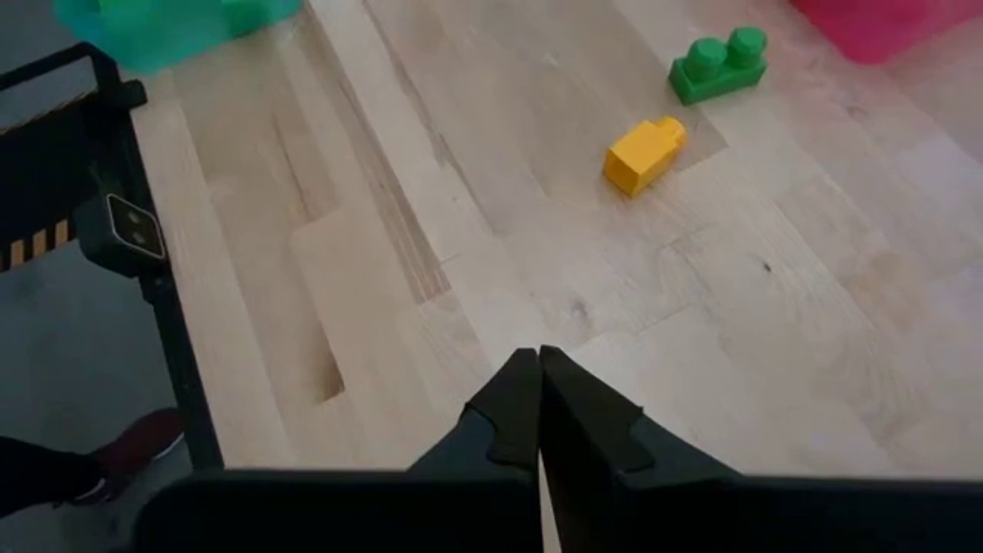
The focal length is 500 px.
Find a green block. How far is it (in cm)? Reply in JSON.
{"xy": [722, 68], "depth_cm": 37.2}
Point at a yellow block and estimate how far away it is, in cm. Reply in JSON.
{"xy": [642, 152], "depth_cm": 34.3}
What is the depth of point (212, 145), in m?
0.41
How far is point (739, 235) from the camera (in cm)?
34.8
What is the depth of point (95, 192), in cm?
35.0
